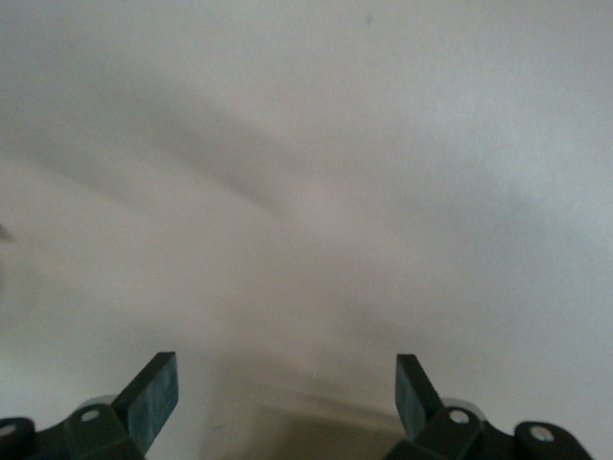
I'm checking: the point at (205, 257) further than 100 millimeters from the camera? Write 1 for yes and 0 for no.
1
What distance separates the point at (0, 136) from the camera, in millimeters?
250
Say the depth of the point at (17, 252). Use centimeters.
29.0
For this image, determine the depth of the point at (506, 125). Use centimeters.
24.0
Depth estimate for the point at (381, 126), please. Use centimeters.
24.2
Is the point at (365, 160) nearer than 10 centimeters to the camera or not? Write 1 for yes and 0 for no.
0
